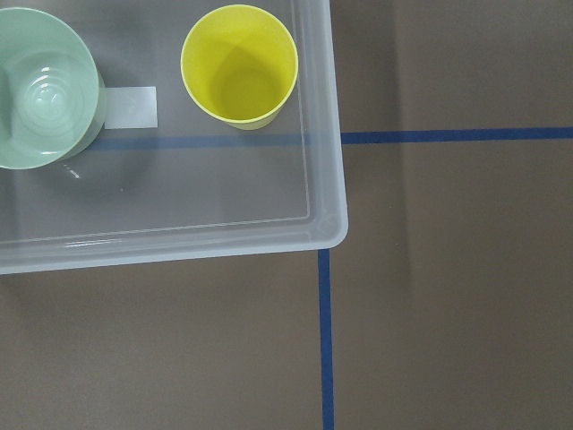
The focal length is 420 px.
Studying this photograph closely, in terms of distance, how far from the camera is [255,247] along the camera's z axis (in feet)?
0.849

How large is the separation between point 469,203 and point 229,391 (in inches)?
10.35

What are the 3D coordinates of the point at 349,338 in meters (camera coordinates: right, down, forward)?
(0.054, 0.104, 0.360)

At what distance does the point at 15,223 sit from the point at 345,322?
11.54 inches

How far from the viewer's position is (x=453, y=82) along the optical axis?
0.357 metres

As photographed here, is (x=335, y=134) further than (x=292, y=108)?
No

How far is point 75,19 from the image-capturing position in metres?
0.350

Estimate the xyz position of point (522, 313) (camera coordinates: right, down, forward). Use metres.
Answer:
(0.206, 0.084, 0.363)

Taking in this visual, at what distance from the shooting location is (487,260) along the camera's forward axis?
1.185 feet

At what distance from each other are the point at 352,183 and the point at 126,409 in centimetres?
27.5

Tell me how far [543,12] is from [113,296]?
44.2 cm

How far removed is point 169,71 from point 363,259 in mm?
230

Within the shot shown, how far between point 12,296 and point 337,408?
29.5 cm

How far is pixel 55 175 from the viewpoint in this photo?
35.2 cm

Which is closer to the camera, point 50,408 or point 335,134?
point 335,134

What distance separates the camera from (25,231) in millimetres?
352

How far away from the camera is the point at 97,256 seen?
0.912 ft

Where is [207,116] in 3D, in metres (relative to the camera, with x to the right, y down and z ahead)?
(-0.068, -0.085, 0.354)

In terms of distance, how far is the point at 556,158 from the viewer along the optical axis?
0.360m

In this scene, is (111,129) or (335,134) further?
(111,129)

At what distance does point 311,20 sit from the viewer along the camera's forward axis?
30.9 centimetres
